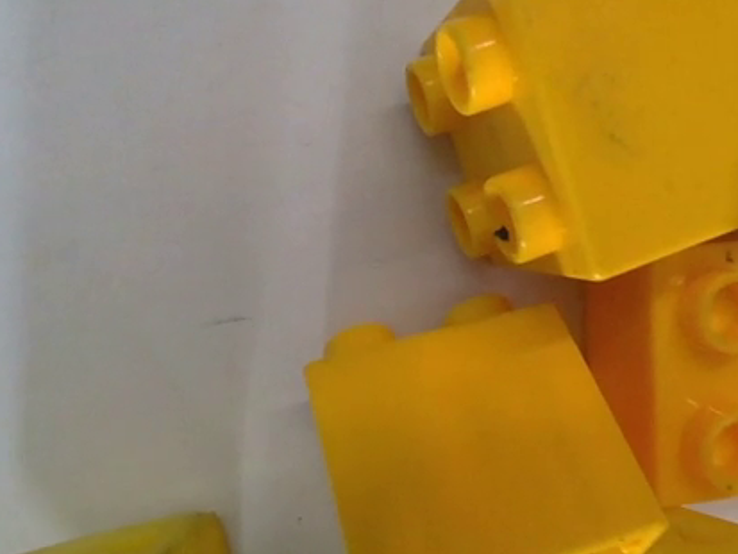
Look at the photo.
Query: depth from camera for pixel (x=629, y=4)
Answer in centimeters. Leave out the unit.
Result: 6.4
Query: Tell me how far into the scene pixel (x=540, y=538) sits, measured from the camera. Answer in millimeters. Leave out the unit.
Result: 66
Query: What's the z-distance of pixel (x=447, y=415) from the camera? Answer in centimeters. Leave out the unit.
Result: 7.3
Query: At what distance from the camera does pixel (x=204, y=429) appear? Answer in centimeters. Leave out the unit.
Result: 9.1
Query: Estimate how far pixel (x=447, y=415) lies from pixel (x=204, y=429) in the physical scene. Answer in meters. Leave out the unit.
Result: 0.035
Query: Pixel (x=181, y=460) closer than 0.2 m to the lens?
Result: yes
